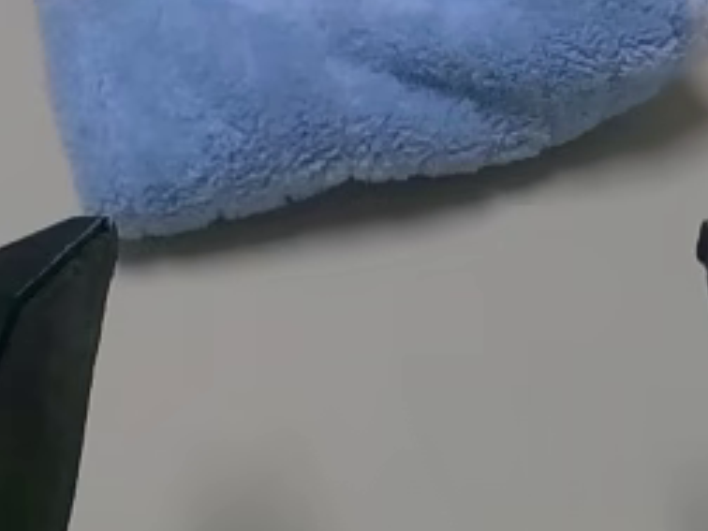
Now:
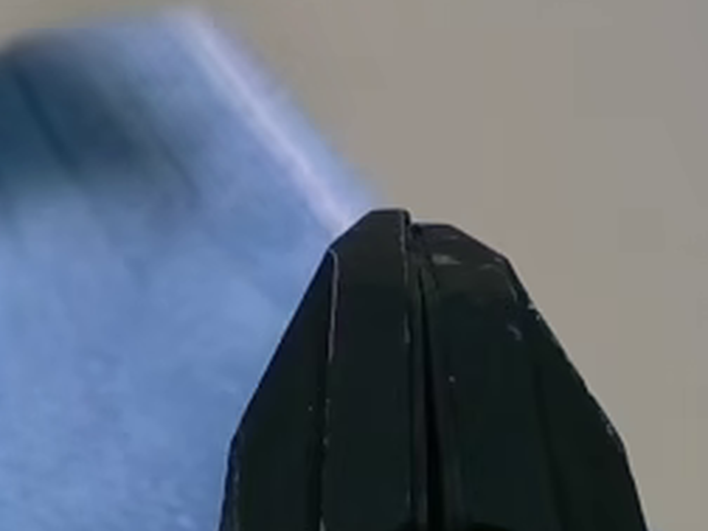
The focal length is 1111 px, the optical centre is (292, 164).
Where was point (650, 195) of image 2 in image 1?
out of view
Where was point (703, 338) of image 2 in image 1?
out of view
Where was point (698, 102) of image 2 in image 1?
out of view
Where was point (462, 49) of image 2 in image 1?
out of view
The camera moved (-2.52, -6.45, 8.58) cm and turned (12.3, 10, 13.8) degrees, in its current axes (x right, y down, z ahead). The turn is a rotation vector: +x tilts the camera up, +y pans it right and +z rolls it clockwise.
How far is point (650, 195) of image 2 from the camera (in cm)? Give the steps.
Match in image 1: out of view, so can't triangulate
Depth by eye ≈ 23.6 cm
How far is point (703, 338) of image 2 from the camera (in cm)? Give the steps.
Match in image 1: out of view, so can't triangulate
Depth by eye ≈ 20.4 cm
